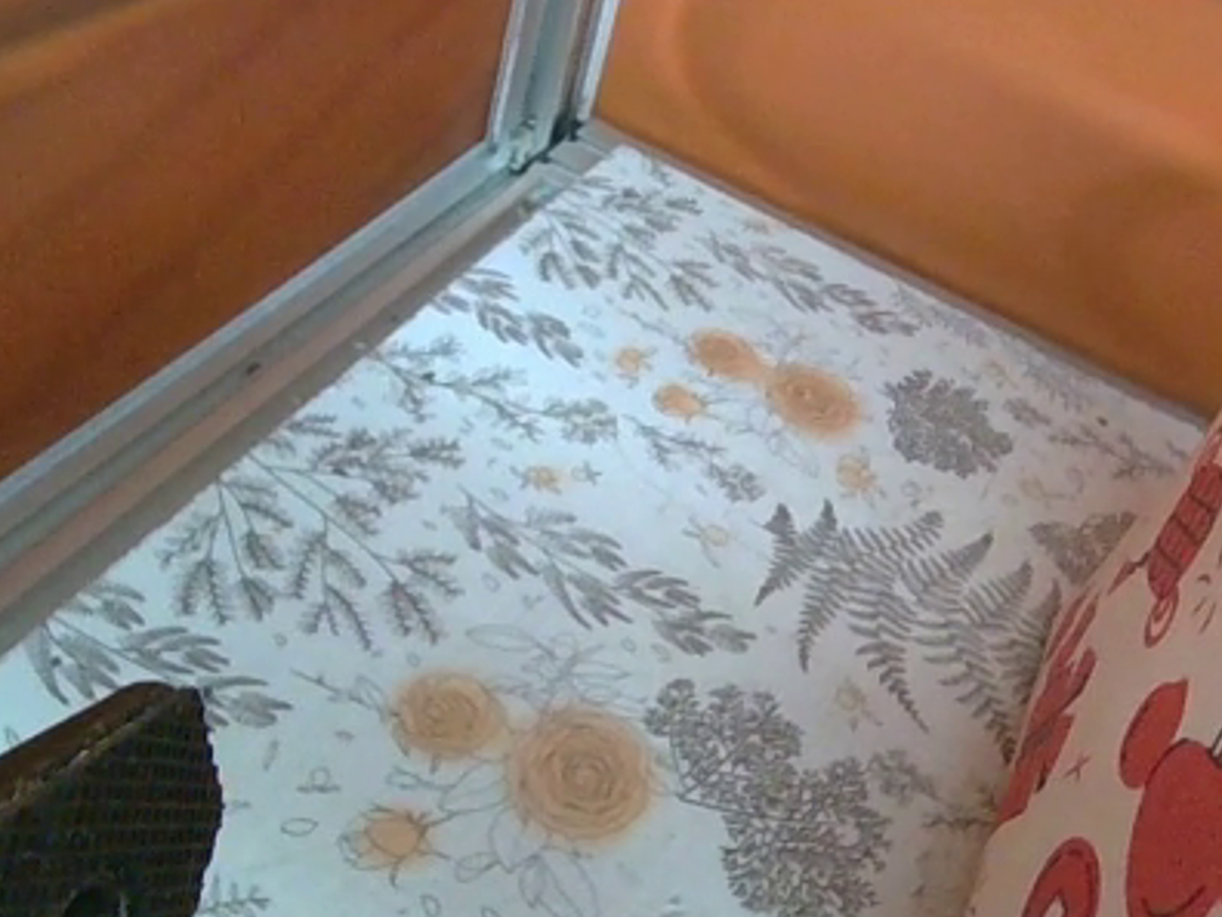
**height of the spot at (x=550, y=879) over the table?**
Its height is 0.0 inches.

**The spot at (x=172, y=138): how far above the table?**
It's 2.5 inches up.

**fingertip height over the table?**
I'd estimate 9.1 inches.

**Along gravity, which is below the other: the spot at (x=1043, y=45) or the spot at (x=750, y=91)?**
It's the spot at (x=750, y=91).

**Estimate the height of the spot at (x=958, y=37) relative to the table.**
Its height is 4.1 inches.

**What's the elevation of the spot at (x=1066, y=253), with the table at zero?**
It's 1.0 inches up.

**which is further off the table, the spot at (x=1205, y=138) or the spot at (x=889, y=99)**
The spot at (x=1205, y=138) is higher.

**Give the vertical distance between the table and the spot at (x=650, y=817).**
It's 0.0 inches up.

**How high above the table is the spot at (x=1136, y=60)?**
Its height is 5.0 inches.

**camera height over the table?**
It's 12.3 inches up.

